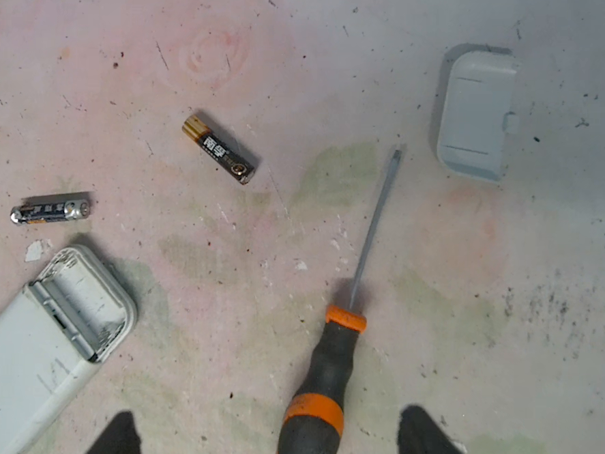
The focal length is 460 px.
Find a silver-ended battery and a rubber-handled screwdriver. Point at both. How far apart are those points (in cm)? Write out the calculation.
Silver-ended battery: at (44, 209), depth ~ 24.8 cm
Rubber-handled screwdriver: at (313, 419), depth ~ 19.7 cm
Gap in the image plane ~ 16.0 cm
Depth gap = 24.8 - 19.7 = 5.1 cm
Total distance = sqrt(gap in the image plane**2 + depth gap**2) = sqrt(16.0**2 + 5.1**2) = 16.8 cm
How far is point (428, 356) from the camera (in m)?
0.213
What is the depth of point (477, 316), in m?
0.211
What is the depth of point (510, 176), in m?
0.216
